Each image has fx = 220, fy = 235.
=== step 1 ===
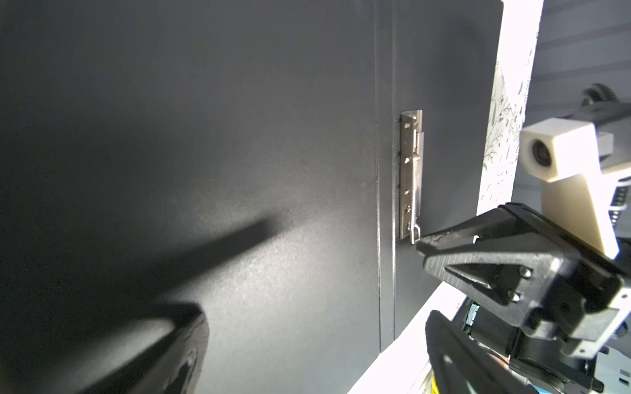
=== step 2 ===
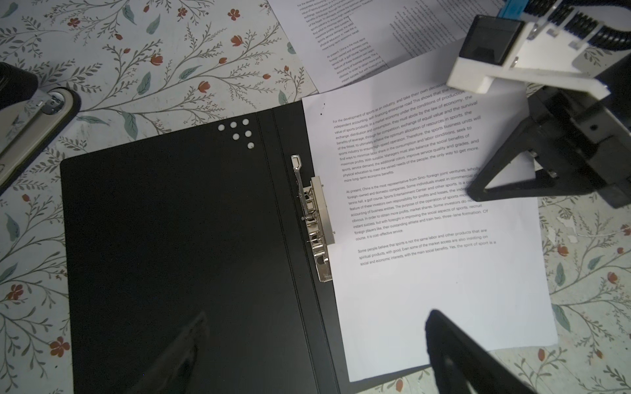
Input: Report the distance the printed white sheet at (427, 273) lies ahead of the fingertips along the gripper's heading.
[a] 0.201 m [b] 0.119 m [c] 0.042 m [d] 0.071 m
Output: [b]
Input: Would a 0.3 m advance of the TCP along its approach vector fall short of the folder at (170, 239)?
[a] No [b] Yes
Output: [a]
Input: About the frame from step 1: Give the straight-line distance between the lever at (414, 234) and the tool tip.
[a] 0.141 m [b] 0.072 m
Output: [a]
